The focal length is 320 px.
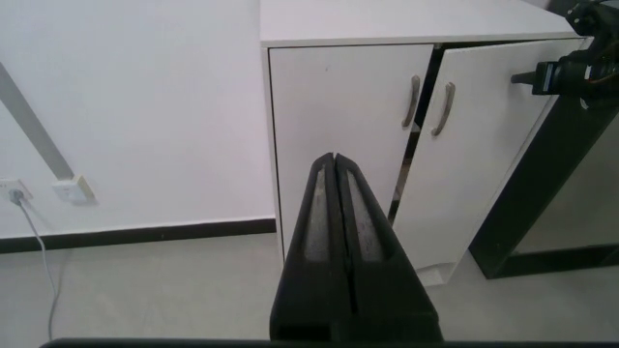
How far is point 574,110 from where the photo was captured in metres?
0.67

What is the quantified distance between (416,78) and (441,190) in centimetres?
29.4

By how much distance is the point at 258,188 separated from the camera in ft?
3.25

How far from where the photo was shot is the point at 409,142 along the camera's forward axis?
1.899 feet

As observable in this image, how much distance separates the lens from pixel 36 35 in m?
0.64

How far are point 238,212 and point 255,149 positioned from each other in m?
0.27

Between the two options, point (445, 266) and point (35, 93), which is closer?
point (35, 93)

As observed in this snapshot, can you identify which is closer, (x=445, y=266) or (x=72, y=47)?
(x=72, y=47)

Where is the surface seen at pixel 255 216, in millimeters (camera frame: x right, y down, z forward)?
(-177, 128, 1070)

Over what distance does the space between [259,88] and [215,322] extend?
0.66 meters

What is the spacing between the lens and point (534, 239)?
0.88 m

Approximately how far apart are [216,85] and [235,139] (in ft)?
0.52

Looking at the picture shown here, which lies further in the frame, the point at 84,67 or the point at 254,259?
the point at 254,259

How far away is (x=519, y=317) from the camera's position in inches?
37.24

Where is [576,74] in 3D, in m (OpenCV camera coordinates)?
(0.354, -0.136, 0.418)

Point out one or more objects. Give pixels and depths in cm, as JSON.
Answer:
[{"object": "cabinet", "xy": [388, 19], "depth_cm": 48.9}]

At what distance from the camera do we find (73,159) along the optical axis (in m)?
0.84

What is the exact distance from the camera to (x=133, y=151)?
84.7 centimetres
